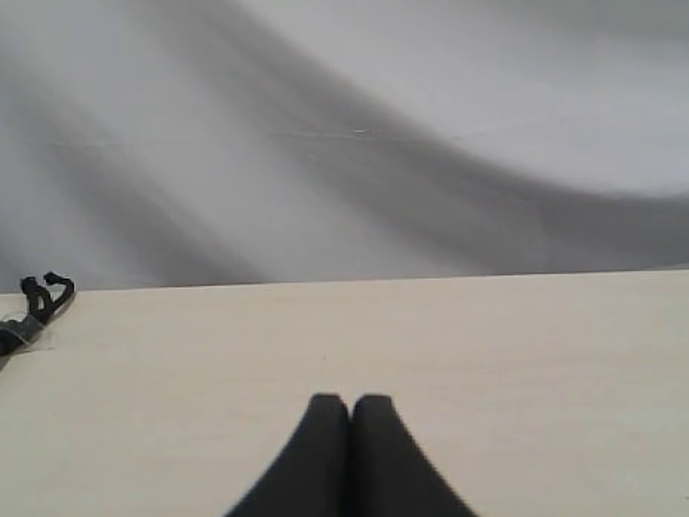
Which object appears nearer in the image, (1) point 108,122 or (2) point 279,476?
(2) point 279,476

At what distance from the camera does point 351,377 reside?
0.549m

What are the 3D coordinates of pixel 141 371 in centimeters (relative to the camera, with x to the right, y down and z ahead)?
(-16.0, 8.9, 57.3)

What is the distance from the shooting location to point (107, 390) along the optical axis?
55.0 centimetres

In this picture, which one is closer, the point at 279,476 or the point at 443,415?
the point at 279,476

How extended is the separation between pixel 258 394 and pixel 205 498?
0.363 feet

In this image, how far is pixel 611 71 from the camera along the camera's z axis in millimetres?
916

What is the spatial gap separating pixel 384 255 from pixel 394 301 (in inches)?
13.57

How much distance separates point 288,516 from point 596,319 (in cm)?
58.2

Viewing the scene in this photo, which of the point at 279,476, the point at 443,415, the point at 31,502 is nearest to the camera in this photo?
the point at 279,476

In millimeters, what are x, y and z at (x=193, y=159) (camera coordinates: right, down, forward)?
(-198, -130, 955)

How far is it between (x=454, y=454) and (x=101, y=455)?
228mm

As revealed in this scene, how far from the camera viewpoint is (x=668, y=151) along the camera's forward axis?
37.60 inches

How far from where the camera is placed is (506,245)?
1008 millimetres

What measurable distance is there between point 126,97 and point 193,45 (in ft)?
0.365

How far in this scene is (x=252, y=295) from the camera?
2.275 ft

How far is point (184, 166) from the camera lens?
960mm

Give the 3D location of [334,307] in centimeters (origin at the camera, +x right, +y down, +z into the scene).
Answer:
(-0.9, 4.4, 66.1)

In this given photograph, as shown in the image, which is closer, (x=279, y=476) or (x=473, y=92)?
(x=279, y=476)

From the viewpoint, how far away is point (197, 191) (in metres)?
0.973

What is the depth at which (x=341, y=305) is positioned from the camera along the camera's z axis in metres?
0.663

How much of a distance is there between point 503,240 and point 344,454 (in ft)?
3.070

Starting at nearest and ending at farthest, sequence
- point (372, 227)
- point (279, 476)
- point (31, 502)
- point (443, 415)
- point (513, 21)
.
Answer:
point (279, 476)
point (31, 502)
point (443, 415)
point (513, 21)
point (372, 227)
